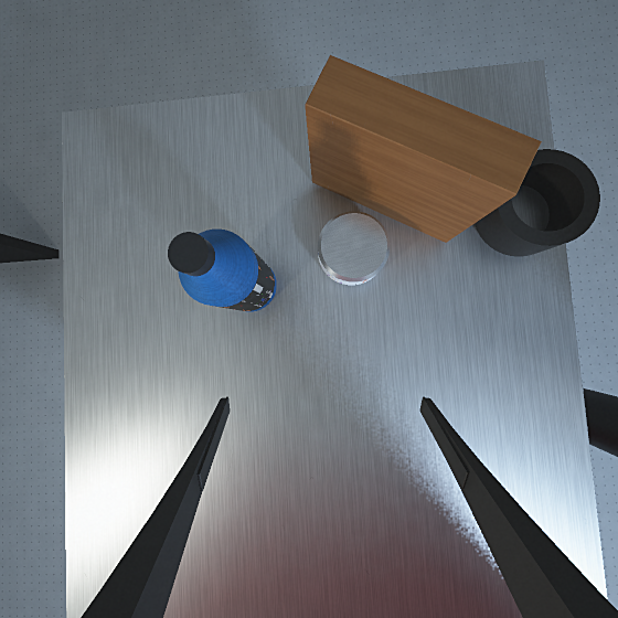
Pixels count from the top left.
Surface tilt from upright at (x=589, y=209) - 89 deg
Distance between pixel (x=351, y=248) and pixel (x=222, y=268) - 6 inches
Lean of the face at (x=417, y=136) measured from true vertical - 90 deg
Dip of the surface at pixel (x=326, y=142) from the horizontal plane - 90 deg
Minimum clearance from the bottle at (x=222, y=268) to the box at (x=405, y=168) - 5 inches
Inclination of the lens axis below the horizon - 85 deg
